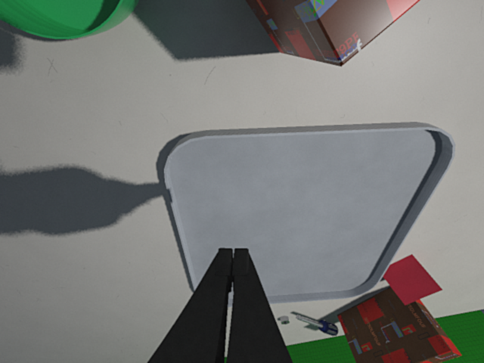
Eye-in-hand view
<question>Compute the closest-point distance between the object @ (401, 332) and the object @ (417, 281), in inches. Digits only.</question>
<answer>1.0</answer>
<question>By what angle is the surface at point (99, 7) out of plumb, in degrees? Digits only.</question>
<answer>90</answer>
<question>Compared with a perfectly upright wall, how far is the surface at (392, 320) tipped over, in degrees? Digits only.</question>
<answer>0</answer>
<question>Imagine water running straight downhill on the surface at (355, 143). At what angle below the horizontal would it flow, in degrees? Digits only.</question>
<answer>0</answer>
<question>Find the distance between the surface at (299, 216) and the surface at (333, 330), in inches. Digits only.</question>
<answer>12.6</answer>
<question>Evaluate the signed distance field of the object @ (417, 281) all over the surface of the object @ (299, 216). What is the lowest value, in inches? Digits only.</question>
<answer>0.2</answer>
